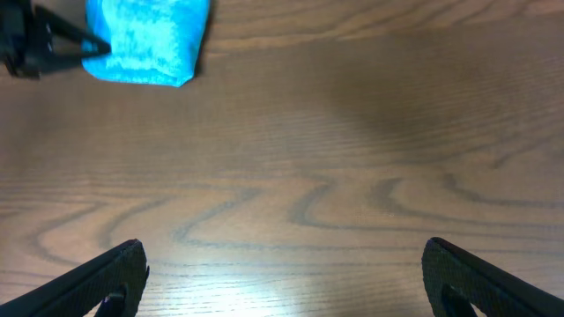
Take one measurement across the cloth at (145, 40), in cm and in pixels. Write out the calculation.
Physical span ≈ 12.2 cm
Endpoints: (102, 38), (200, 44)
Apparent span = sqrt((200 - 102)^2 + (44 - 38)^2) = 98 px
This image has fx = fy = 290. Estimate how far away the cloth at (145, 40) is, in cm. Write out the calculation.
Distance = focal length * physical span / apparent span = 290 * 12.2 / 98 = 36.1 cm
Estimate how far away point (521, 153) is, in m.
0.307
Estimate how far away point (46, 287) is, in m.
0.066
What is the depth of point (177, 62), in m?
0.345
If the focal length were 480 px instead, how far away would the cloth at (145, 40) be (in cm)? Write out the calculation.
Distance = focal length * physical span / apparent span = 480 * 12.2 / 98 = 59.8 cm
